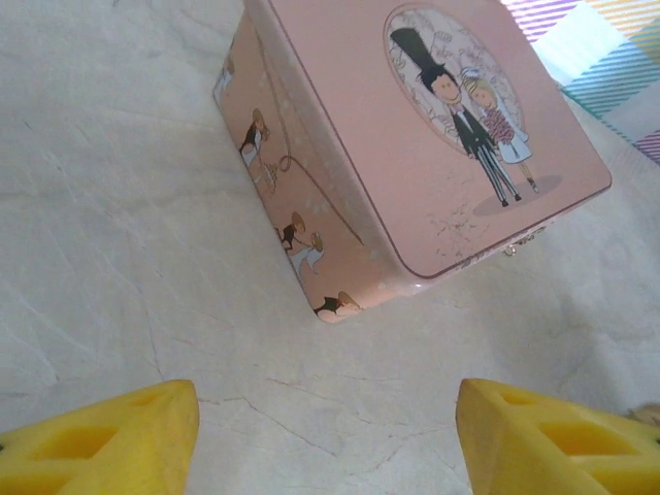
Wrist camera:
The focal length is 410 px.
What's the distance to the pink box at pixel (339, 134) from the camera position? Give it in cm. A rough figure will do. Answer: 18
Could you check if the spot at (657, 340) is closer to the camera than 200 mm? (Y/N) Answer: N
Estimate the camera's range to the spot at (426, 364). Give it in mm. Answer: 266
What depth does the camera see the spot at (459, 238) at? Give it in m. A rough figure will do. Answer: 0.20
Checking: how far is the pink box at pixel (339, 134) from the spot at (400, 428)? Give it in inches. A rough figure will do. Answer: 7
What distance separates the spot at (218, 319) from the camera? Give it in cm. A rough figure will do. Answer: 21
